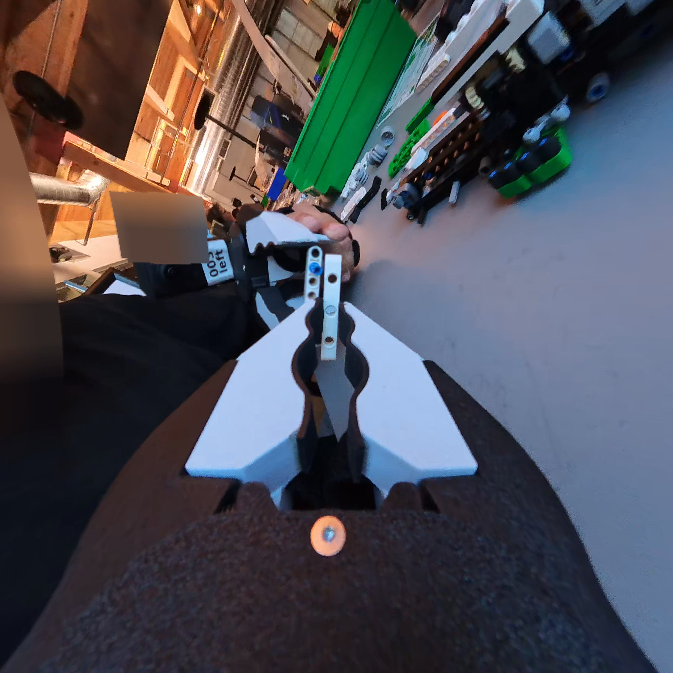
- In three-dimensional space, how far apart are the surface at (518, 105) and the surface at (476, 14)?
- They're about 5.3 centimetres apart.
- Can you measure the surface at (117, 580) to the surface at (128, 12)?
- About 493.7 centimetres.
- Distance of the surface at (361, 361) from the lens?
- Looks like 9.7 centimetres.
- Tell me how far into the scene the surface at (518, 105) sits, measured from the camera.
- Somewhere near 13.6 centimetres.
- Tell me the distance from the camera to the surface at (476, 14).
- Somewhere near 14.3 centimetres.
